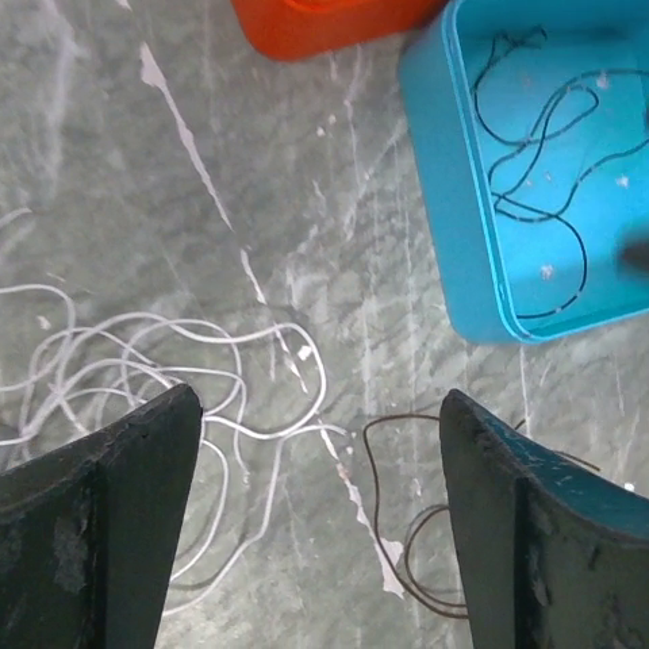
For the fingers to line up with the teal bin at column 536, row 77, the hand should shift 12.7cm to the right.
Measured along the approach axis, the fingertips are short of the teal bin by 27.7cm.
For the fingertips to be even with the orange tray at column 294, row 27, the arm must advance 21.1cm.
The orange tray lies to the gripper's left.
